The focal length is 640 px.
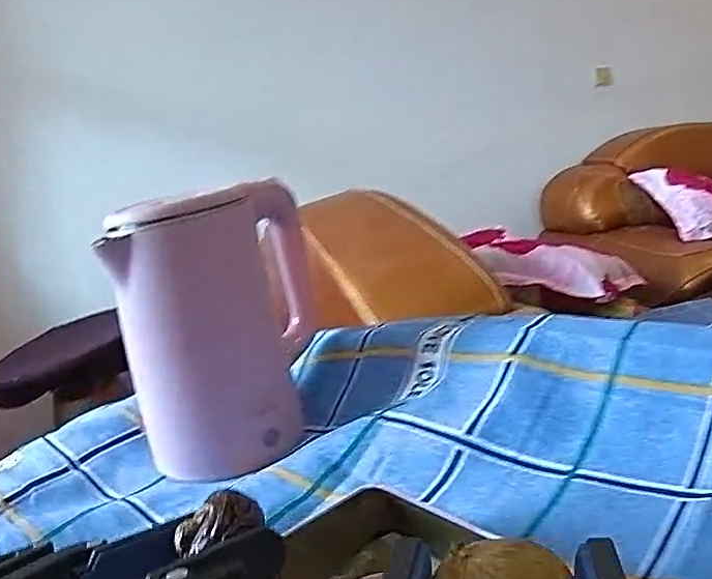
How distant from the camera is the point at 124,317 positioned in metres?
0.480

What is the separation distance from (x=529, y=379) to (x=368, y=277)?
2.653 ft

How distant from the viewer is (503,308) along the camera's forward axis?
3.848ft

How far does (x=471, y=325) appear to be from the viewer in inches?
20.18

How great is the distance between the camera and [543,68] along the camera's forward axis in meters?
2.497

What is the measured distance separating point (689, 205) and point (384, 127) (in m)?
1.170

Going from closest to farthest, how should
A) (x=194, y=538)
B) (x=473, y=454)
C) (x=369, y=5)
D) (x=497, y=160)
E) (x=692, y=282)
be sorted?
1. (x=194, y=538)
2. (x=473, y=454)
3. (x=692, y=282)
4. (x=369, y=5)
5. (x=497, y=160)

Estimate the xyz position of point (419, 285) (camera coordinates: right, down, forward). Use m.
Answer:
(0.120, -0.008, 1.203)

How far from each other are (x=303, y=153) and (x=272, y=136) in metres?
0.135

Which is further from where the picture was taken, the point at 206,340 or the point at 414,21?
the point at 414,21

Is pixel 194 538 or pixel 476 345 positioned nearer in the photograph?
pixel 194 538

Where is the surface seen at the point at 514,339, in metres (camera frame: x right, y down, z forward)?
(0.120, 0.037, 0.471)

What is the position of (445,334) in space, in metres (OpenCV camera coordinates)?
(0.073, 0.036, 0.515)

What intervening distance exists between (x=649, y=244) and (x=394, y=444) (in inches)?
72.40

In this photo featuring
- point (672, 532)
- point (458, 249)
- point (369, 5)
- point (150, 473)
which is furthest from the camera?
point (369, 5)

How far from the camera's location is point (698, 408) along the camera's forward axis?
1.180 feet

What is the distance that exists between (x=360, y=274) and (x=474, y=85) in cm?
150.8

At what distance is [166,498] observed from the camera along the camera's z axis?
463 millimetres

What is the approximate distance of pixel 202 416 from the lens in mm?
474

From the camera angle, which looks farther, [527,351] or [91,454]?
[91,454]

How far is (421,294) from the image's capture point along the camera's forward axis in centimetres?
118.4

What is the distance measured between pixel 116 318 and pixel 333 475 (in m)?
1.715

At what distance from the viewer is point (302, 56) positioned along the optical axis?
7.444ft
